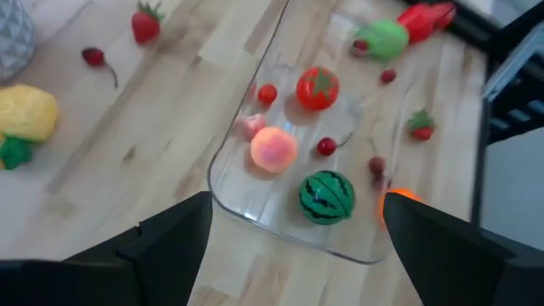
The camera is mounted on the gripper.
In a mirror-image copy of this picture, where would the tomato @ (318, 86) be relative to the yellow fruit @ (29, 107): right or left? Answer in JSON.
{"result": "left"}
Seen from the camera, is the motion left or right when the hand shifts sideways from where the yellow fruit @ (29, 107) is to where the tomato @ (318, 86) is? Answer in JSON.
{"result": "right"}
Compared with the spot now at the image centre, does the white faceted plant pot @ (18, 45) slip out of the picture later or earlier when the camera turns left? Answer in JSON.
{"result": "later"}
